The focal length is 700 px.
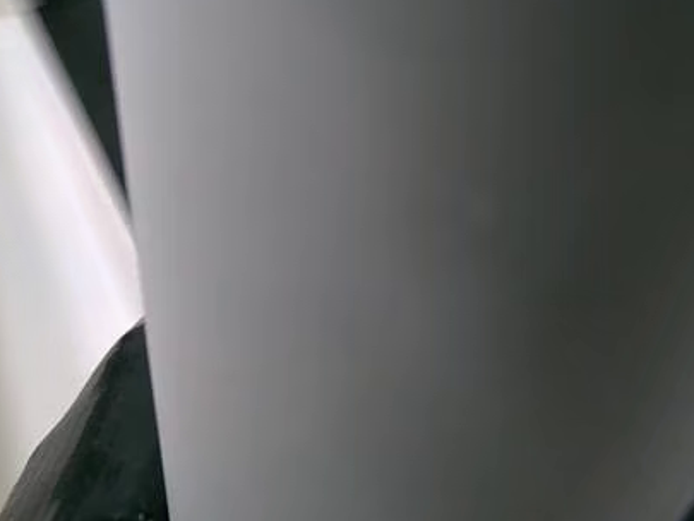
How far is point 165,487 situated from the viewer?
0.059 m

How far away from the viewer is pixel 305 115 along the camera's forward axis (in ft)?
0.153

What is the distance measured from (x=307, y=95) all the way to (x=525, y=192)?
1.6cm

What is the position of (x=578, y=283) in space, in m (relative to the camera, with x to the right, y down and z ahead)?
(0.016, 0.002, 0.051)

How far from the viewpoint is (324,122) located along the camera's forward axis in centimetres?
4.7

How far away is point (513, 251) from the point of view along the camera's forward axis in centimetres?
5.0

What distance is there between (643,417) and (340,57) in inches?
1.49

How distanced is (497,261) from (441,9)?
0.018m

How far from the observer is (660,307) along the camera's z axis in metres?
0.053

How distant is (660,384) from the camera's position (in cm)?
5.7

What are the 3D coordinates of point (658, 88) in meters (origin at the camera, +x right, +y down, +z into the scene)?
(0.020, -0.011, 0.045)

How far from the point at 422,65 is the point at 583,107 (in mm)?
11

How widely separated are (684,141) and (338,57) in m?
0.024

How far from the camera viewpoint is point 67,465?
2.33 inches

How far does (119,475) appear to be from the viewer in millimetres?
58

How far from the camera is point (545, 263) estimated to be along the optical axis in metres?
0.050

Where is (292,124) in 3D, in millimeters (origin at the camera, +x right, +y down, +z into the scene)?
(-4, -9, 47)
